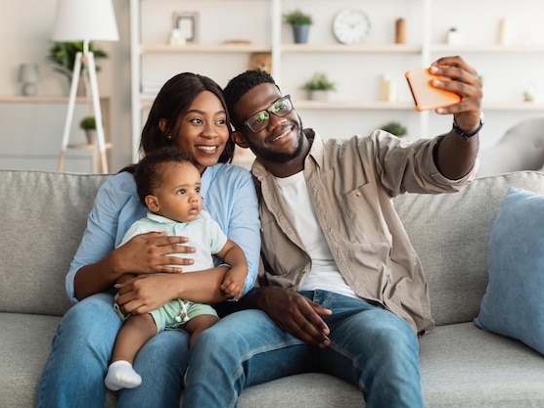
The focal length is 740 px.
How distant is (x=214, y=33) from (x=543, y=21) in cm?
264

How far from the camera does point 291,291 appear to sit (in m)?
1.81

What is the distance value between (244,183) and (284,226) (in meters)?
0.17

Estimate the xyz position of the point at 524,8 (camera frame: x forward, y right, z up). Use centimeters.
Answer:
(593, 202, 156)

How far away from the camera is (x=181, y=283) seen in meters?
1.77

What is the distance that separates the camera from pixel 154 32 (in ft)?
19.9

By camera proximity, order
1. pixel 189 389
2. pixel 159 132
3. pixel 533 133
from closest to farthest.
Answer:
pixel 189 389 < pixel 159 132 < pixel 533 133

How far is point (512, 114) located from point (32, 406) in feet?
16.8

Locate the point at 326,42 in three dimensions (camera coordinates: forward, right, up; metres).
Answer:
(5.99, 0.44, 1.30)

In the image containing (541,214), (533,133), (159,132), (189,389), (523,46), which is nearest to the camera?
(189,389)

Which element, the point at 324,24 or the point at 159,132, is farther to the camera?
the point at 324,24

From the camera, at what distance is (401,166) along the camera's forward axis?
1.84 meters

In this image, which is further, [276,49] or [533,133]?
[276,49]

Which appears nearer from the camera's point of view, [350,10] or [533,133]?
[533,133]

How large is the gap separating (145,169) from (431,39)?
457cm

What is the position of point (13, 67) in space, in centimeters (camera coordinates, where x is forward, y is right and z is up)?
(611, -213, 113)

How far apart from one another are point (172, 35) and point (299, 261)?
4.28m

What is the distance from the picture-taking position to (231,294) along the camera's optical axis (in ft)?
5.92

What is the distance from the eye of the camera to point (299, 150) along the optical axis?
6.57 ft

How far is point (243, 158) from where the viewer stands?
5.71 m

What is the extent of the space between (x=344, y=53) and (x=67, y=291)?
4.41 m

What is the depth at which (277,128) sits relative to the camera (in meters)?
2.00

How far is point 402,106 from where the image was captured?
5.66m
